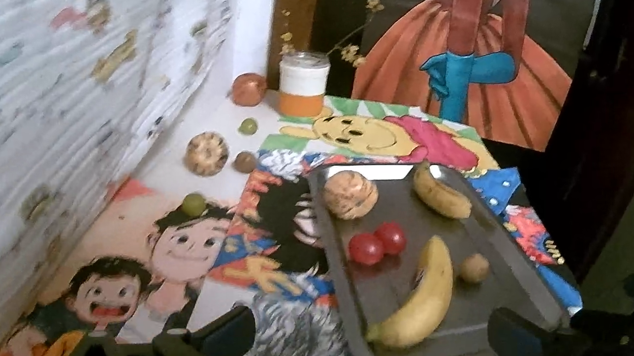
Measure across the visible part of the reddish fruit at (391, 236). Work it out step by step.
Real size ≈ 3.2 cm
Endpoints: (383, 223), (401, 252)
Apparent size = √((401 - 383)² + (252 - 223)²) = 34 px
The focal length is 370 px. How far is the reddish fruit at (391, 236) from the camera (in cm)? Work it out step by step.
Distance = focal length × real size / apparent size = 370 × 3.2 / 34 = 34.8 cm
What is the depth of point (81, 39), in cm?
18.1
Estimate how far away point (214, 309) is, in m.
0.247
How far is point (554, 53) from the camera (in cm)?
83.6
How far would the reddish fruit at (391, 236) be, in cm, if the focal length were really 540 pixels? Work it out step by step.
Distance = focal length × real size / apparent size = 540 × 3.2 / 34 = 50.8 cm
